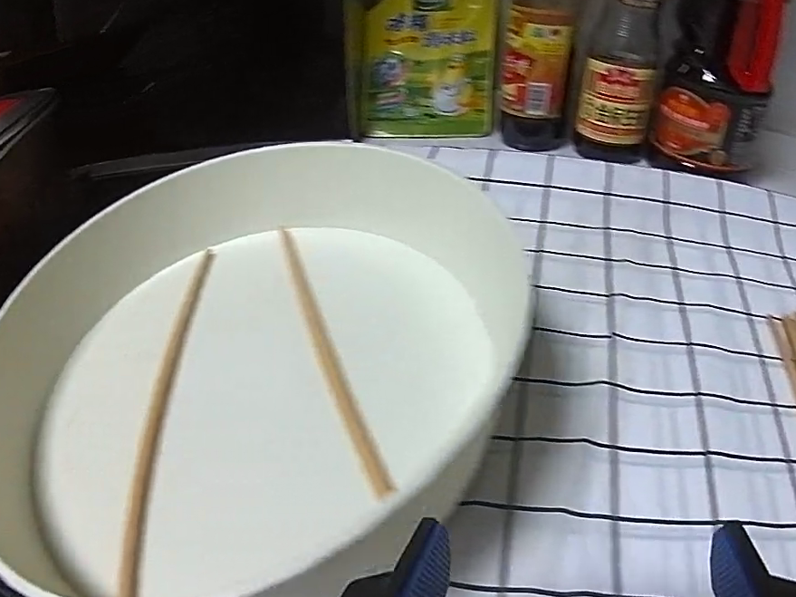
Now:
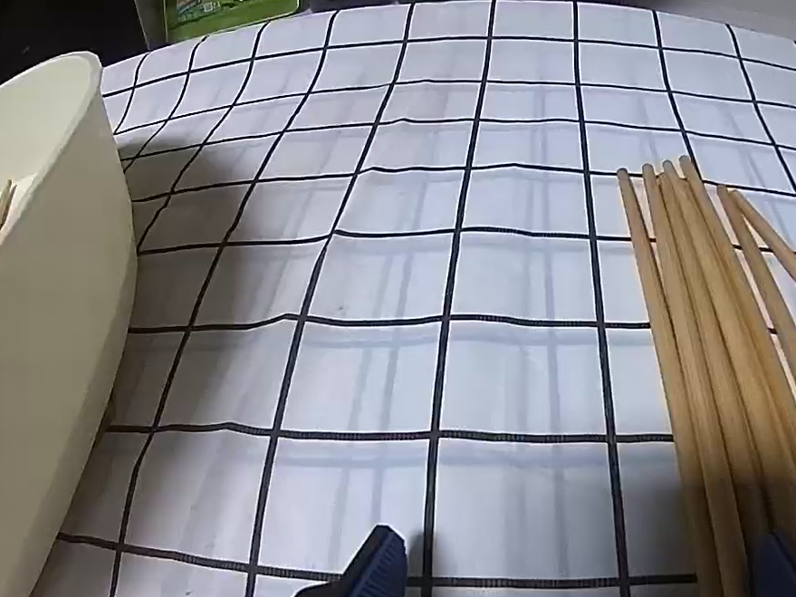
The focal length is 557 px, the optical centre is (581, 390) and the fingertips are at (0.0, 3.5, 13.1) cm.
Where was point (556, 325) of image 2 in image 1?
[753, 403]
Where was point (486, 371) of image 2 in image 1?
[725, 425]
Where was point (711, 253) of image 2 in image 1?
out of view
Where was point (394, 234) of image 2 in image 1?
[650, 341]
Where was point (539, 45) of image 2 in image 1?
[699, 213]
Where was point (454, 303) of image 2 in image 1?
[700, 386]
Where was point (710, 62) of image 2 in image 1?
out of view
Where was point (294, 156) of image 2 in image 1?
[557, 272]
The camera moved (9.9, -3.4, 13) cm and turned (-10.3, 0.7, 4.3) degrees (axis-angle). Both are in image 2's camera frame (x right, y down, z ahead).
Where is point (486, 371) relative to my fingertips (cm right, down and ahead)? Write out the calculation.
Match in image 1: (725, 425)
Lens distortion: small
Corrected for the turn = (725, 425) rotated by (10.3, -0.7, -4.3) degrees = (717, 314)
Disparity in x = 717 - 486 = 231 px
Pixels from centre = 717 - 581 = 136 px
Depth = (focal length * move right - pixels from centre * move ahead) / disparity = (557 * 9.9 - 136 * 13) / 231 = (5514.3 - 1768) / 231 = 3746.3 / 231 = 16.2 cm
Right of the camera = (x - centre x) * depth / focal length = (486 - 581) * 16.2 / 557 = -2.8 cm
Down from the camera = (y - centre y) * depth / focal length = (371 - 390) * 16.2 / 557 = -0.6 cm
Offset = (right, down, depth) - fingertips = (-2.8, -0.6, 16.2) - (0.0, 3.5, 13.1) = (-2.8, -4.1, 3.1) cm
Between the fingers? no
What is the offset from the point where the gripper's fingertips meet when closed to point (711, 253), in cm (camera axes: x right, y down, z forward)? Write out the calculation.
Match in image 1: out of view, so can't triangulate
Depth by eye: about 18.9 cm
Right of the camera: about 4.6 cm
Down from the camera: about -4.9 cm
Offset = (right, down, depth) - fingertips = (4.6, -4.9, 18.9) - (0.0, 3.5, 13.1) = (4.6, -8.4, 5.8) cm
Between the fingers? no
